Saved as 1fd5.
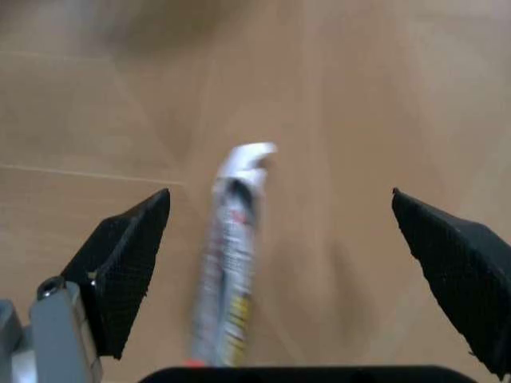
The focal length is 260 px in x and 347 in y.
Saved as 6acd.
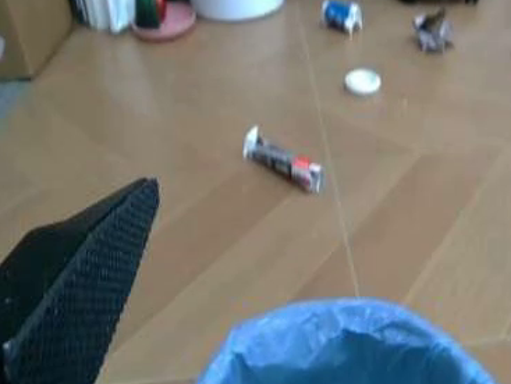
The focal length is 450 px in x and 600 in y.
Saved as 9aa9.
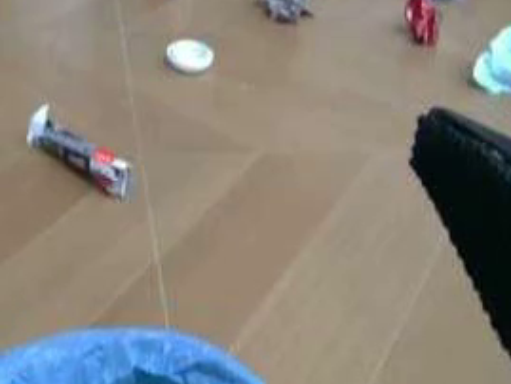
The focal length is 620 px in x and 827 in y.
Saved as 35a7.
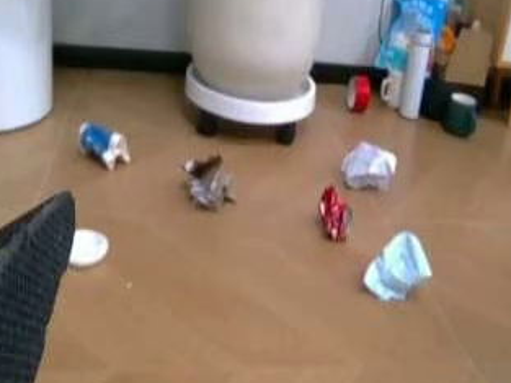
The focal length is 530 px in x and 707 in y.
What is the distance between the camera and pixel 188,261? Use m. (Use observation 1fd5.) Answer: 0.238
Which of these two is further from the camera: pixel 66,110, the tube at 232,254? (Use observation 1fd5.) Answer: pixel 66,110
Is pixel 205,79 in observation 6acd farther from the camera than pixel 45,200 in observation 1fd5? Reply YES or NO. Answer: YES.
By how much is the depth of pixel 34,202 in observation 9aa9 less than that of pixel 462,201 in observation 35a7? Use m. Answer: 0.533
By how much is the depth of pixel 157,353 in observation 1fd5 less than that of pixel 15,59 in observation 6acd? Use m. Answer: 1.120
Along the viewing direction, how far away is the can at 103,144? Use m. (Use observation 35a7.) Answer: 1.299
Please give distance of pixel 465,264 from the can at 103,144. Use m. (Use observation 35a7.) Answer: 0.881
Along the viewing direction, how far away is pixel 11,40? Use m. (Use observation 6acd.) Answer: 1.305
